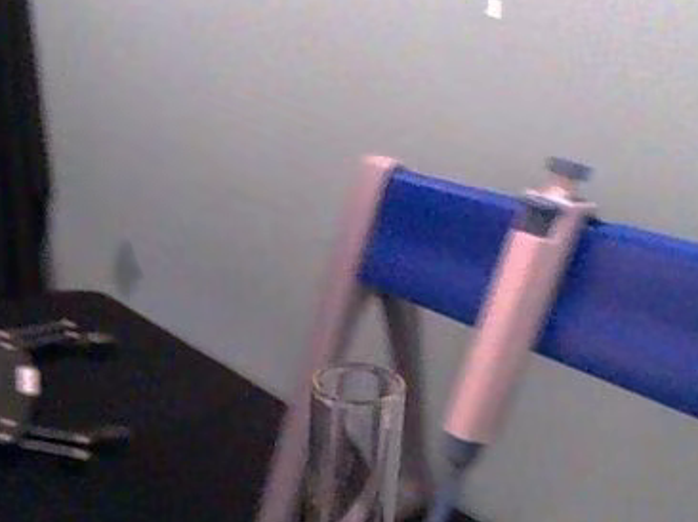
depth reading for the spot at pixel (460, 20) (centimeters):
51.8
the spot at pixel (290, 319) distance from viewpoint (centimeters):
70.4
depth to the spot at pixel (185, 465) (centimeters):
59.4
viewer distance to the spot at pixel (428, 254) (centimeters):
41.5
the spot at pixel (35, 4) depth from viewpoint (centimeters):
94.8
the spot at pixel (52, 10) distance to camera (centimeters):
91.8
